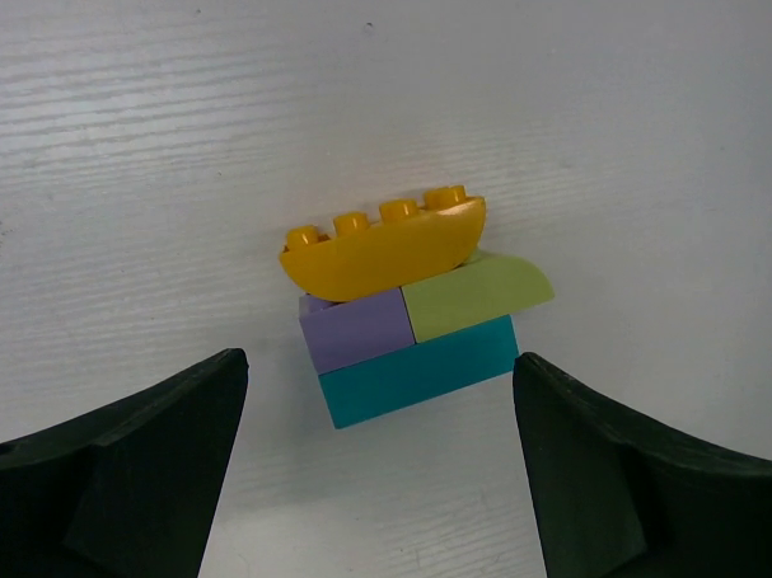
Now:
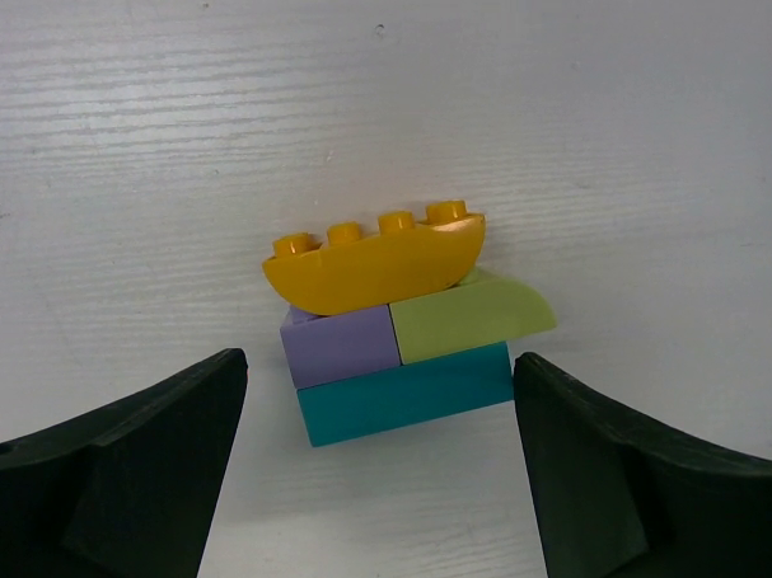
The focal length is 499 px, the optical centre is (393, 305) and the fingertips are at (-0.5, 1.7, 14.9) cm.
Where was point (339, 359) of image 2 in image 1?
[357, 343]
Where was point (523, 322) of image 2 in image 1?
[524, 295]
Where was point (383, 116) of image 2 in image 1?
[376, 110]
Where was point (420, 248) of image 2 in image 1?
[427, 232]
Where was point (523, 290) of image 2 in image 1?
[523, 265]
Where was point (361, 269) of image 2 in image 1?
[374, 256]
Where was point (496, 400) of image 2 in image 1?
[504, 370]
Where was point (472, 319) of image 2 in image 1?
[478, 296]
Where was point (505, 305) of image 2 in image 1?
[508, 280]
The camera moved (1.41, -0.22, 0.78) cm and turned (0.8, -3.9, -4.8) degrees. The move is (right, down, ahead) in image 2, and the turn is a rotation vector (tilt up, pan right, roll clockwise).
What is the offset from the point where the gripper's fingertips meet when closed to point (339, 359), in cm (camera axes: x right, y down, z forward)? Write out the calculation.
Same point in image 1: (357, 343)
Lens distortion: small
With the camera's turn undone = (357, 343) rotated by (-0.8, 3.9, 4.8) degrees = (388, 348)
Parallax in x = 388 - 339 = 49 px
Pixels from centre = 388 - 393 = -5 px
Depth = (focal length * move right - pixels from centre * move ahead) / parallax = (499 * 1.41 - (-5) * 0.78) / 49 = (703.59 - (-3.9)) / 49 = 707.49 / 49 = 14.4 cm
Right of the camera = (x - centre x) * depth / focal length = (339 - 393) * 14.4 / 499 = -1.6 cm
Down from the camera = (y - centre y) * depth / focal length = (359 - 305) * 14.4 / 499 = 1.6 cm
Offset = (right, down, depth) - fingertips = (-1.6, 1.6, 14.4) - (-0.5, 1.7, 14.9) = (-1.1, -0.1, -0.5) cm
Between the fingers? yes
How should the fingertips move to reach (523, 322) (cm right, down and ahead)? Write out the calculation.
Same point in image 1: (524, 295)
Lens distortion: small
With the camera's turn undone = (524, 295) rotated by (-0.8, 3.9, 4.8) degrees = (561, 314)
Parallax in x = 561 - 523 = 38 px
Pixels from centre = 561 - 393 = 168 px
Depth = (focal length * move right - pixels from centre * move ahead) / parallax = (499 * 1.41 - 168 * 0.78) / 38 = (703.59 - 131.04) / 38 = 572.55 / 38 = 15.1 cm
Right of the camera = (x - centre x) * depth / focal length = (523 - 393) * 15.1 / 499 = 3.9 cm
Down from the camera = (y - centre y) * depth / focal length = (322 - 305) * 15.1 / 499 = 0.5 cm
Offset = (right, down, depth) - fingertips = (3.9, 0.5, 15.1) - (-0.5, 1.7, 14.9) = (4.4, -1.2, 0.2) cm
Between the fingers? maybe
